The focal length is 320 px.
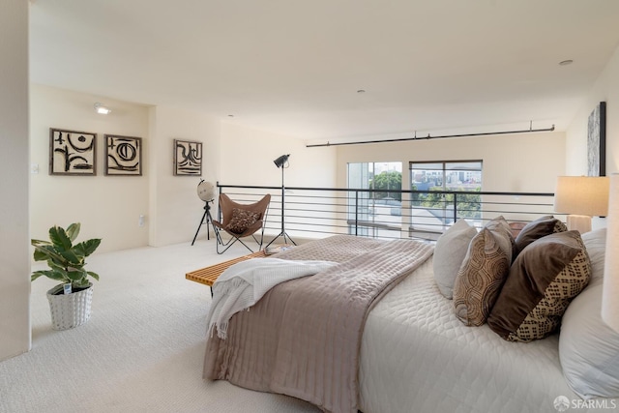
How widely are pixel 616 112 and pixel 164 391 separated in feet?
12.1

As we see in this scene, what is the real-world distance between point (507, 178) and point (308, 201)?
452 cm

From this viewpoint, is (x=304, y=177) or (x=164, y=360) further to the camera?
(x=304, y=177)

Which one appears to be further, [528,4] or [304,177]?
[304,177]

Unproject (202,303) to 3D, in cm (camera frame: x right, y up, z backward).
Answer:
(-89, -80, -268)

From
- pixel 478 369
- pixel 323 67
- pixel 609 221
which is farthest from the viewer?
pixel 323 67

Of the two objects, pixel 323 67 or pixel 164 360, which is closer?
pixel 164 360

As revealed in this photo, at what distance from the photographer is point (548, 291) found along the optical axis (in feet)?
3.38

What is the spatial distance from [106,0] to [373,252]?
2.32 m

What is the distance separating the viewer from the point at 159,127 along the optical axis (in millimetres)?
4816

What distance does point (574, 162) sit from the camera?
5039 mm

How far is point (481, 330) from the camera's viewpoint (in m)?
1.15

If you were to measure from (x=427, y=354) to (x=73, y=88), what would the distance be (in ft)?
15.7

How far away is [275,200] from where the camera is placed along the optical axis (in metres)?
7.10

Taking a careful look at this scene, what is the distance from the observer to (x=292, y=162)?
25.3 ft

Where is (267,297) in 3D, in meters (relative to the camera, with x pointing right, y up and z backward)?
(-0.20, -0.43, -1.51)

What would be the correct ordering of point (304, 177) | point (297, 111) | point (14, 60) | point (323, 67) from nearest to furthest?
point (14, 60) → point (323, 67) → point (297, 111) → point (304, 177)

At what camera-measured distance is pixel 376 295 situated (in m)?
1.39

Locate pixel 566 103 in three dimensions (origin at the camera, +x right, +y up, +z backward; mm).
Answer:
(3398, 1369, -4270)

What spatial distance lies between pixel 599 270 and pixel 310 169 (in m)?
7.41

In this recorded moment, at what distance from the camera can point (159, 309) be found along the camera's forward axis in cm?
254

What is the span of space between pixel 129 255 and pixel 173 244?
2.65 feet

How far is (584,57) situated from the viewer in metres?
2.79
